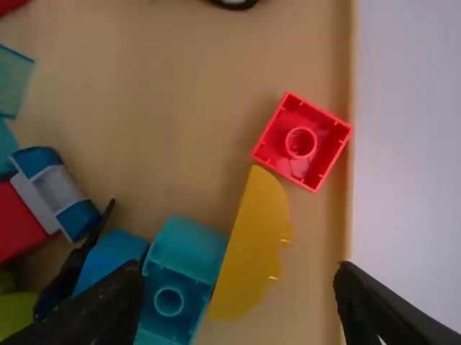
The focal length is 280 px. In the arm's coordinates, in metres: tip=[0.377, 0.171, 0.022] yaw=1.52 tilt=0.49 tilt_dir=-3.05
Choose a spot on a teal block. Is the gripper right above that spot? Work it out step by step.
Teal block: pixel (184, 269)
Where the gripper would land: (241, 263)
Gap right in the picture ≈ -0.025 m
Gap up in the picture ≈ -0.005 m
Picture right, in the arm's axes = (cos(yaw), sin(yaw)) = (cos(1.52), sin(1.52)) = (0.051, 0.999)
Picture up, in the arm's axes = (-sin(yaw), cos(yaw)) = (-0.999, 0.051)
Move = gap right · picture right + gap up · picture up = -0.025 · (0.051, 0.999) + (-0.005) · (-0.999, 0.051) = (0.004, -0.025) m
Goal = tip + move = (0.377, 0.171) + (0.004, -0.025) = (0.381, 0.146) m
Length of the move = √(0.004² + (-0.025)²) = 0.025 m
Lined up (within 0.02 m)? 0.025 ≥ 0.02, so no
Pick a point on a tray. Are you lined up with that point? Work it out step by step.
Tray: pixel (179, 93)
Where the gripper would land: (241, 263)
Gap right in the picture ≈ -0.032 m
Gap up in the picture ≈ 0.076 m
Picture right, in the arm's axes = (cos(yaw), sin(yaw)) = (cos(1.52), sin(1.52)) = (0.051, 0.999)
Picture up, in the arm's axes = (-sin(yaw), cos(yaw)) = (-0.999, 0.051)
Move = gap right · picture right + gap up · picture up = -0.032 · (0.051, 0.999) + 0.076 · (-0.999, 0.051) = (-0.078, -0.028) m
Goal = tip + move = (0.377, 0.171) + (-0.078, -0.028) = (0.299, 0.143) m
Length of the move = √((-0.078)² + (-0.028)²) = 0.083 m
Lined up (within 0.02 m)? 0.083 ≥ 0.02, so no
